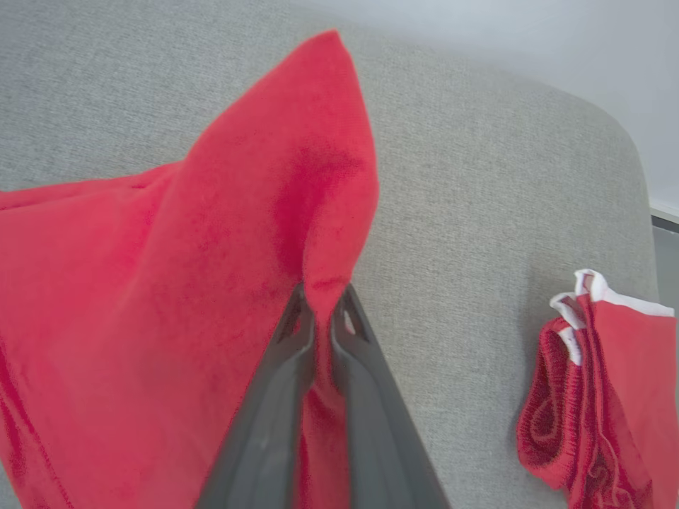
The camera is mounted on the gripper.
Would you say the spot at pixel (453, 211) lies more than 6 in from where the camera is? Yes
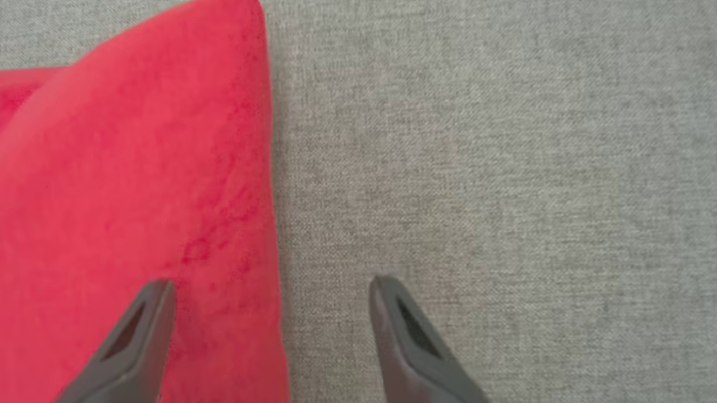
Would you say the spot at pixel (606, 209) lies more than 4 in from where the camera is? Yes
